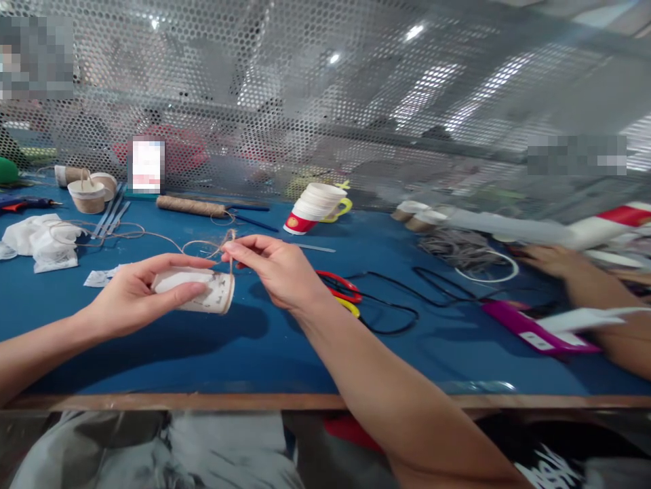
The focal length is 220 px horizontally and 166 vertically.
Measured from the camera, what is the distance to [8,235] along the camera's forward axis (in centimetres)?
13.2

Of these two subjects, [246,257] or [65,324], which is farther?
[246,257]

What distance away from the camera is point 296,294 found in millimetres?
214

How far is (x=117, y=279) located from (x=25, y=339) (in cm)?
9.5

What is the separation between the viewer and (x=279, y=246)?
9.35 inches

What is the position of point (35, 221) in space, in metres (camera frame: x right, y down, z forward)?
(-0.420, -0.050, 0.172)

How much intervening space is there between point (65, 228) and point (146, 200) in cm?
24.7

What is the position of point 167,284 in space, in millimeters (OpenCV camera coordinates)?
(-119, 48, 155)

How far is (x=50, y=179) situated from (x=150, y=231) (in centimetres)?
37.6

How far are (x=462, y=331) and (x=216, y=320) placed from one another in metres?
0.377

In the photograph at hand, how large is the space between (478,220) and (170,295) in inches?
38.64

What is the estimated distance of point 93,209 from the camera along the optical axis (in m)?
0.278

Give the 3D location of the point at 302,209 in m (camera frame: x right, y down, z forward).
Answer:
(-0.038, -0.098, 0.515)

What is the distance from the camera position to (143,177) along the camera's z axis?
1.411ft

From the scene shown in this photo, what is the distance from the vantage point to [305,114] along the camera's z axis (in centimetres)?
270.0

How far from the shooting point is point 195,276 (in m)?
0.174

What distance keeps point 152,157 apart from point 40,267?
448mm

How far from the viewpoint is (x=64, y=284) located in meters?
0.161

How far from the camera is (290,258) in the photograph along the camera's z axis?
229 millimetres
